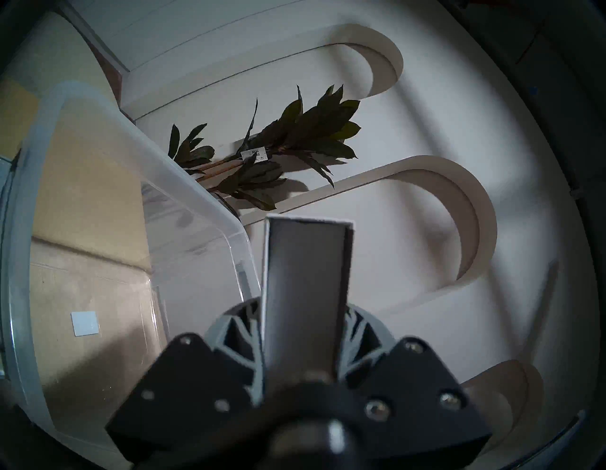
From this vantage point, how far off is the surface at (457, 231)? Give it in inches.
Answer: 54.3 in
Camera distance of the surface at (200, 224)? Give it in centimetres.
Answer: 40.6 cm
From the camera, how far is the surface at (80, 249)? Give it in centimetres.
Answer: 31.3 cm
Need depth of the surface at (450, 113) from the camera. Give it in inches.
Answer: 52.5 in
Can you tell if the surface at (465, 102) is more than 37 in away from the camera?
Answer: yep
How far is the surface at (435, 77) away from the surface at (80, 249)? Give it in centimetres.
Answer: 201.5 cm
